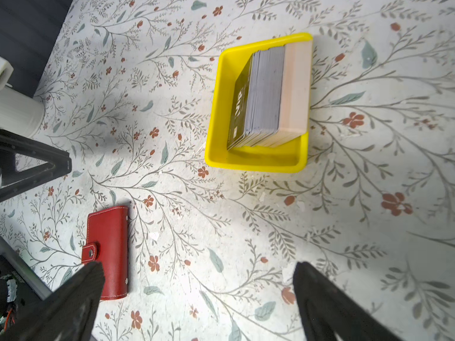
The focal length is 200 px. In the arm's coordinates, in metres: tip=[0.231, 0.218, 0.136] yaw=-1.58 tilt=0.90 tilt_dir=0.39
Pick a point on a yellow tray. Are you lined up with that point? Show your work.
Yellow tray: pixel (285, 159)
Spot straight below the gripper: (256, 254)
Offset right in the image ≈ 0.037 m
Offset up in the image ≈ 0.087 m
Image right, in the arm's axes = (cos(yaw), sin(yaw)) = (cos(-1.58), sin(-1.58)) = (-0.009, -1.000)
Image up, in the arm's axes = (-sin(yaw), cos(yaw)) = (1.000, -0.009)
Move = offset right * image right + offset up * image up = 0.037 * (-0.009, -1.000) + 0.087 * (1.000, -0.009) = (0.087, -0.038) m
Target = tip + move = (0.231, 0.218) + (0.087, -0.038) = (0.318, 0.180) m
Distance to move = sqrt(0.087^2 + (-0.038)^2) = 0.095 m
Lined up (within 0.02 m)? 0.095 >= 0.02, so no
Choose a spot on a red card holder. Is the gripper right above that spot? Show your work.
Red card holder: pixel (105, 249)
Spot straight below the gripper: (256, 254)
Offset right in the image ≈ -0.187 m
Offset up in the image ≈ 0.000 m
Image right, in the arm's axes = (cos(yaw), sin(yaw)) = (cos(-1.58), sin(-1.58)) = (-0.009, -1.000)
Image up, in the arm's axes = (-sin(yaw), cos(yaw)) = (1.000, -0.009)
Move = offset right * image right + offset up * image up = -0.187 * (-0.009, -1.000) + 0.000 * (1.000, -0.009) = (0.002, 0.187) m
Target = tip + move = (0.231, 0.218) + (0.002, 0.187) = (0.233, 0.405) m
Distance to move = sqrt(0.002^2 + 0.187^2) = 0.187 m
Lined up (within 0.02 m)? 0.187 >= 0.02, so no
